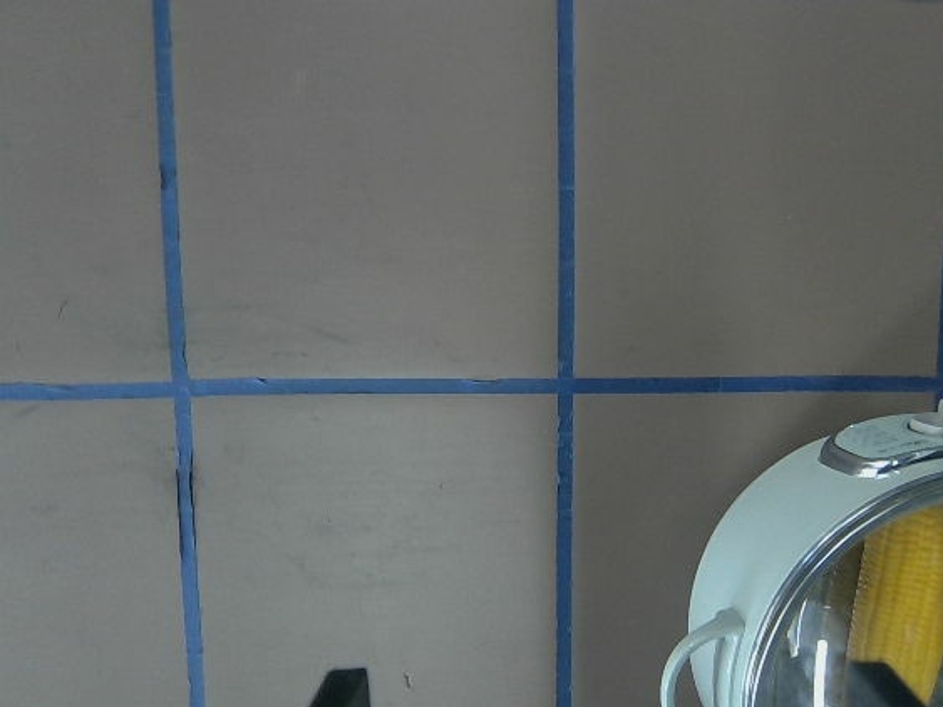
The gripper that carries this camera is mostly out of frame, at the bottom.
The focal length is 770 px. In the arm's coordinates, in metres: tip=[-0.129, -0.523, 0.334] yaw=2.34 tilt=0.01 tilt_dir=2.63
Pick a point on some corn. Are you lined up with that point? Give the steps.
Corn: pixel (913, 557)
Spot straight below the gripper: (555, 441)
Error right in the image ≈ 0.185 m
Error up in the image ≈ -0.049 m
Image right, in the arm's axes = (cos(yaw), sin(yaw)) = (cos(2.34), sin(2.34)) = (-0.696, 0.718)
Image up, in the arm's axes = (-sin(yaw), cos(yaw)) = (-0.718, -0.696)
Move = error right × image right + error up × image up = 0.185 × (-0.696, 0.718) + (-0.049) × (-0.718, -0.696) = (-0.094, 0.167) m
Goal = tip + move = (-0.129, -0.523) + (-0.094, 0.167) = (-0.223, -0.356) m
Distance to move = √((-0.094)² + 0.167²) = 0.192 m
Lined up (within 0.02 m)? 0.192 ≥ 0.02, so no
